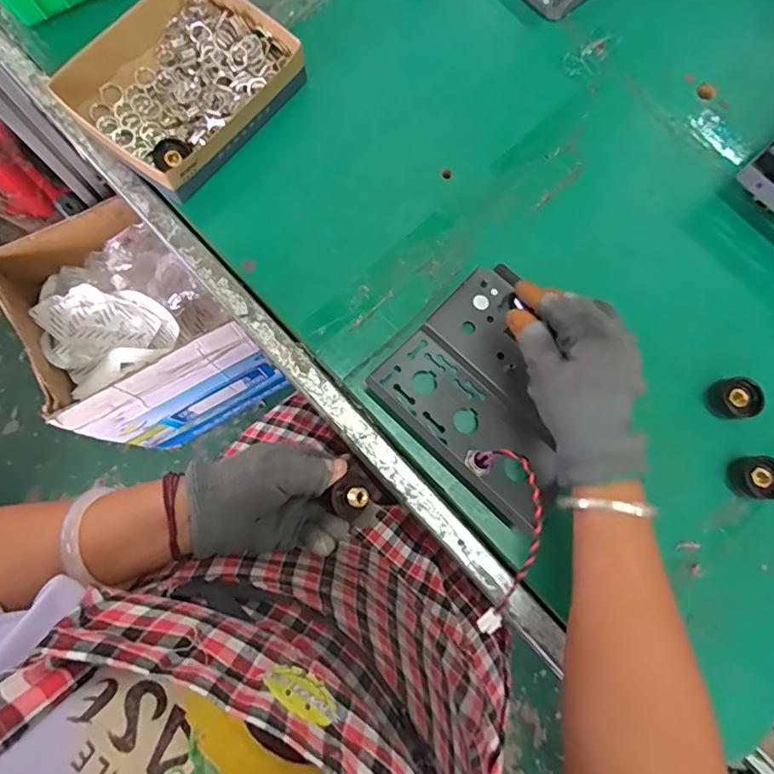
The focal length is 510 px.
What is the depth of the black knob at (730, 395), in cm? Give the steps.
Edges: (704, 398), (764, 398)
Physical size ≈ 4.7 cm
Apparent size = 764 - 704 = 60 px
Depth = focal length × physical size / apparent size = 510 × 4.7 / 60 = 40.0 cm
